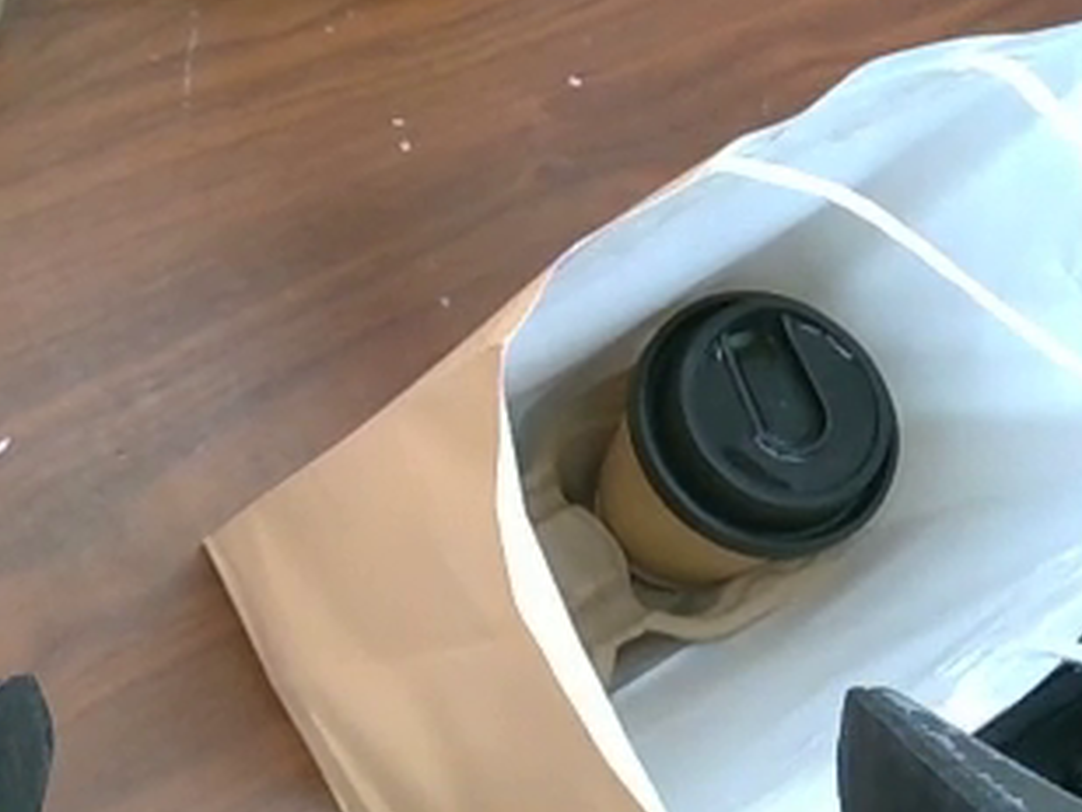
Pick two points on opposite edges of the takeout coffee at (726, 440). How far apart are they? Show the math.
Actual size ≈ 8.8 cm
Edge pixels: (623, 408), (887, 490)
Apparent size = √((887 − 623)² + (490 − 408)²) = 276 px
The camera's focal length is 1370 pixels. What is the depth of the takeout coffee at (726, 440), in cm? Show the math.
Distance from the camera = focal length × actual size / apparent size = 1370 × 8.8 / 276 = 43.7 cm
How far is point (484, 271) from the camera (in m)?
0.54
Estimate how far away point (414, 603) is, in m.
0.32
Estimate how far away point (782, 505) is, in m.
0.41
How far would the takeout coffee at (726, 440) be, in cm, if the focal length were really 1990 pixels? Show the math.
Distance from the camera = focal length × actual size / apparent size = 1990 × 8.8 / 276 = 63.4 cm
